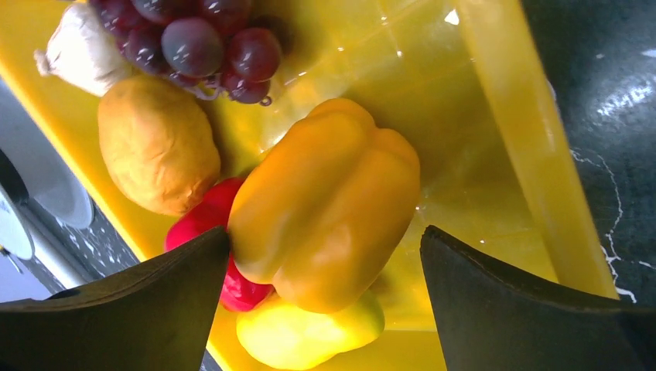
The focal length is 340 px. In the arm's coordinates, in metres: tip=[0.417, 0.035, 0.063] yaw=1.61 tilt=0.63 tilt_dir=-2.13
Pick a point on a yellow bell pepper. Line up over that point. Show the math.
Yellow bell pepper: at (326, 199)
Going straight down, the gripper lands at: (324, 231)
Offset right in the image ≈ 0.008 m
Offset up in the image ≈ 0.026 m
Image right, in the arm's axes = (cos(yaw), sin(yaw)) = (cos(1.61), sin(1.61)) = (-0.039, 0.999)
Image up, in the arm's axes = (-sin(yaw), cos(yaw)) = (-0.999, -0.039)
Move = offset right * image right + offset up * image up = 0.008 * (-0.039, 0.999) + 0.026 * (-0.999, -0.039) = (-0.026, 0.007) m
New position = tip + move = (0.417, 0.035) + (-0.026, 0.007) = (0.391, 0.042) m
Length of the move = sqrt((-0.026)^2 + 0.007^2) = 0.027 m
Lined up before moving (within 0.02 m)? 0.027 >= 0.02, so no
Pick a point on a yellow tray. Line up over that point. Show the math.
Yellow tray: at (440, 69)
Going straight down, the gripper lands at: (324, 231)
Offset right in the image ≈ 0.030 m
Offset up in the image ≈ 0.065 m
Image right, in the arm's axes = (cos(yaw), sin(yaw)) = (cos(1.61), sin(1.61)) = (-0.039, 0.999)
Image up, in the arm's axes = (-sin(yaw), cos(yaw)) = (-0.999, -0.039)
Move = offset right * image right + offset up * image up = 0.030 * (-0.039, 0.999) + 0.065 * (-0.999, -0.039) = (-0.066, 0.027) m
New position = tip + move = (0.417, 0.035) + (-0.066, 0.027) = (0.351, 0.062) m
Length of the move = sqrt((-0.066)^2 + 0.027^2) = 0.071 m
Lined up before moving (within 0.02 m)? 0.071 >= 0.02, so no
